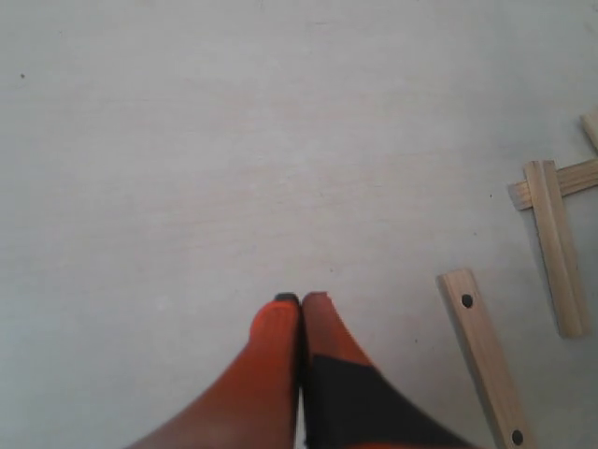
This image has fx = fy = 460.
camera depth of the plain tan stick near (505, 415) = 259 mm
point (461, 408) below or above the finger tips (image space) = below
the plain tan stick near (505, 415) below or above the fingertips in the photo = below
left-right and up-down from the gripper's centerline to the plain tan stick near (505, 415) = 114 mm right; 129 mm down
